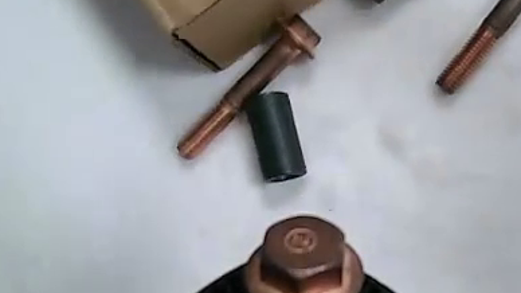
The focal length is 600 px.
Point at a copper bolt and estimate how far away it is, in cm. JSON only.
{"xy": [297, 40], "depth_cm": 23.7}
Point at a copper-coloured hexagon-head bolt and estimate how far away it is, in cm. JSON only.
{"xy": [304, 276], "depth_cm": 11.5}
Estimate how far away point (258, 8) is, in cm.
23.2
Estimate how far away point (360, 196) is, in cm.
24.4
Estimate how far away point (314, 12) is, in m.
0.255
